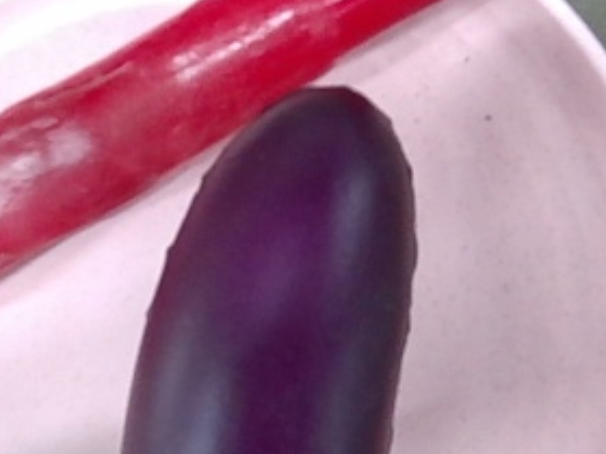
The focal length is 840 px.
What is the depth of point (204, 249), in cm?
11.2
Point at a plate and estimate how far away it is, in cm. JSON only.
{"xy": [557, 431], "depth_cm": 17.7}
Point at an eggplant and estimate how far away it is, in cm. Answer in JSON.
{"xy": [267, 409], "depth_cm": 10.6}
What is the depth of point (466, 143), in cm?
16.3
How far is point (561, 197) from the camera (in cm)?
16.2
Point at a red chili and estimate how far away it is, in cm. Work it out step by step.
Position in the image: (102, 137)
Opposite edges: (67, 81), (130, 199)
Span in the image = sqrt((130 - 67)^2 + (199 - 81)^2) = 134 px
Physical span: about 2.4 cm
Depth = focal length * physical span / span in the image = 840 * 2.4 / 134 = 15.0 cm
